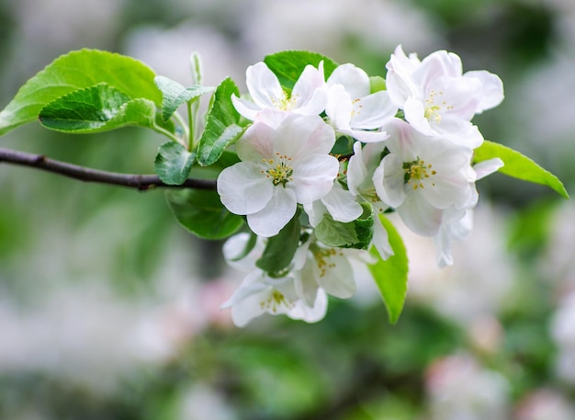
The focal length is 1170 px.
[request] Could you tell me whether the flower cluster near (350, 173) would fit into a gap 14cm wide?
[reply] yes
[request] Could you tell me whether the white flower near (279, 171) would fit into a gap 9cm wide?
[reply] yes
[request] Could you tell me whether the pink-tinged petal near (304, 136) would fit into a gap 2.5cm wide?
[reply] yes
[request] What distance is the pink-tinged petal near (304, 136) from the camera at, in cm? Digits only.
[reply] 39.3
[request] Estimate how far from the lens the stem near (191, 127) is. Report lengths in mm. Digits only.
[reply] 422
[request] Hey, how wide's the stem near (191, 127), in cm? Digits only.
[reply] 0.2
